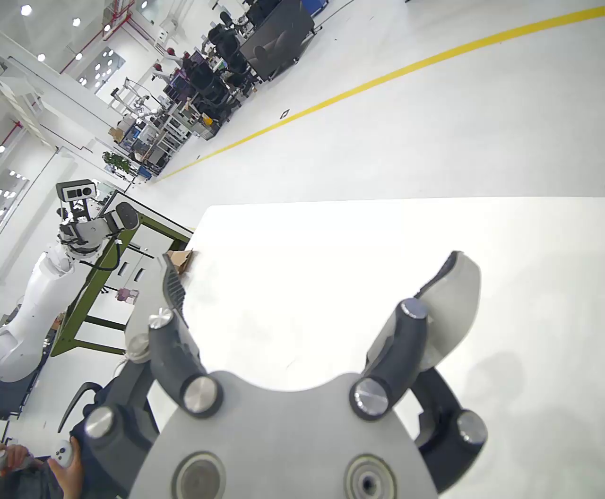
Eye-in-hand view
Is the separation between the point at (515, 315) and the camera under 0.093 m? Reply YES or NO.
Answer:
NO
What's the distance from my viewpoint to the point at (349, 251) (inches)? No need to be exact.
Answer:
Roughly 15 in from the viewpoint.
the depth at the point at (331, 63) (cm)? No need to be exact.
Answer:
That's 257 cm.
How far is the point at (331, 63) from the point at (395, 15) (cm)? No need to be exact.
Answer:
It comes to 80 cm.
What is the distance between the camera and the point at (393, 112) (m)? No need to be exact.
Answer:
Depth: 1.46 m.
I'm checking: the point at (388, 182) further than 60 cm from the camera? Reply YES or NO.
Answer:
YES
